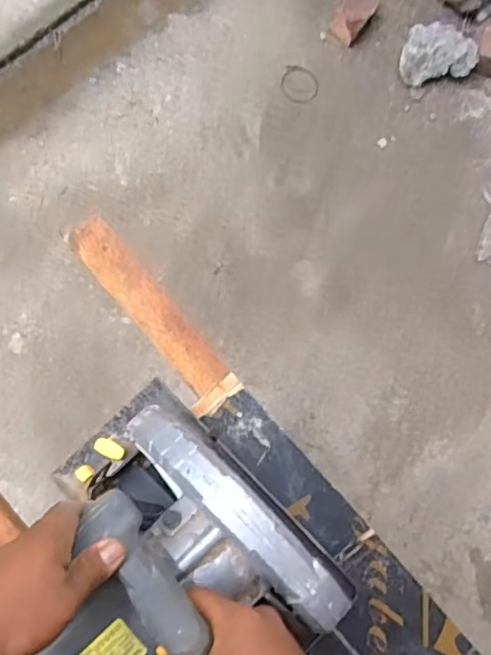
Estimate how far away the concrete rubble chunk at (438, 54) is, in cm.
89.9
